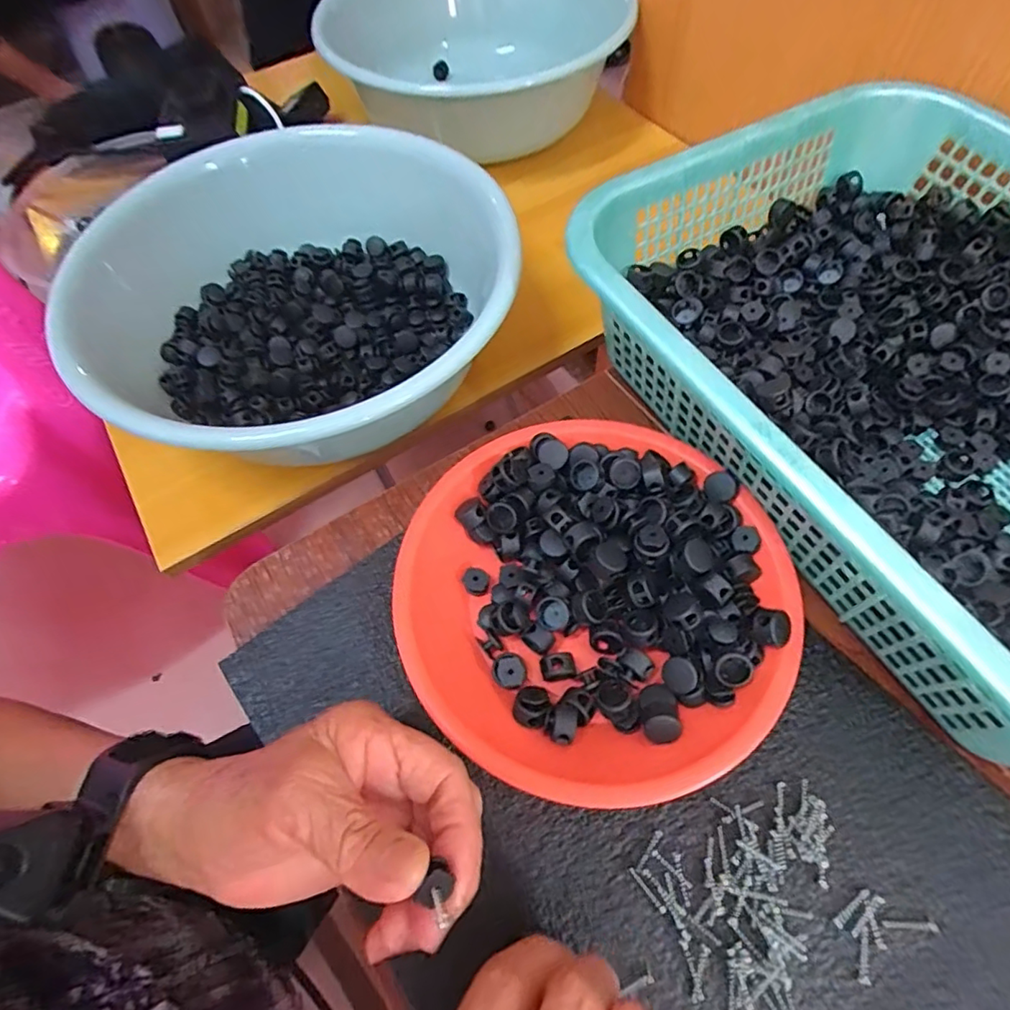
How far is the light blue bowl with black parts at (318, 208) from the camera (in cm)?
42.2
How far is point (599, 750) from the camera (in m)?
0.271
